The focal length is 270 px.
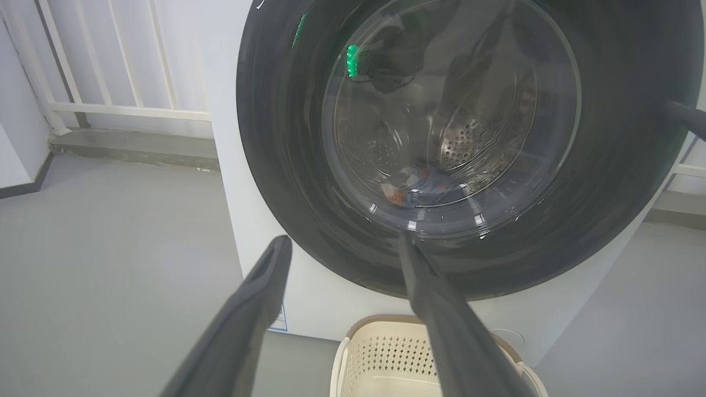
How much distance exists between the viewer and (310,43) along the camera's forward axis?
280 millimetres

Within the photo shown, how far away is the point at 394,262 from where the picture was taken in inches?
14.97

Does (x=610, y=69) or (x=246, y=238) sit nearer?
(x=610, y=69)

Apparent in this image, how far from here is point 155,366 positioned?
48.6cm

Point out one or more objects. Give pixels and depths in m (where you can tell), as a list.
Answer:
- white railing (132,111)
- door (342,242): 0.379 m
- clothes (417,184)

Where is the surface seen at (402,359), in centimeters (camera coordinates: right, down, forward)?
(9.6, 30.8, 49.2)

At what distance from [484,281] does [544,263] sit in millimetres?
76

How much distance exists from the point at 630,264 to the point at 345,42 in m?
1.132

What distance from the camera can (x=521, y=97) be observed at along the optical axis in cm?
29.6

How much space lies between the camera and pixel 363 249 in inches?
15.02

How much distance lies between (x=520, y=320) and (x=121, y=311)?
81.7 centimetres

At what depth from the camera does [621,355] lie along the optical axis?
547 mm

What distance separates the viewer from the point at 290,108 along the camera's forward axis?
318 mm

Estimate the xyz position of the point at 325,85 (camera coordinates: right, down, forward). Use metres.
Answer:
(-0.031, -0.128, 0.317)

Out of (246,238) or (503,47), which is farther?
(246,238)

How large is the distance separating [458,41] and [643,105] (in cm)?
18.8

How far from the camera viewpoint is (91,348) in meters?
0.503

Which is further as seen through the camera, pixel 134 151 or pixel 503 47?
pixel 134 151
